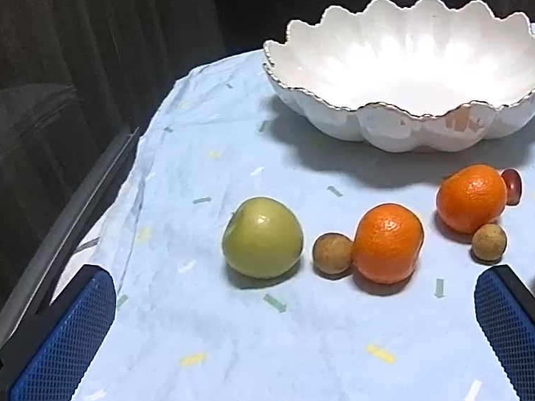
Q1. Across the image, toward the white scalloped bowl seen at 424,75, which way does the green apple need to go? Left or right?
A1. Right.

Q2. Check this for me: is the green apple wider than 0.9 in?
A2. Yes.

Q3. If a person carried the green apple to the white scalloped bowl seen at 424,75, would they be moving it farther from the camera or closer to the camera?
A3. Farther.

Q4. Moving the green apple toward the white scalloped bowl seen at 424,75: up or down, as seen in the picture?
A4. Up.

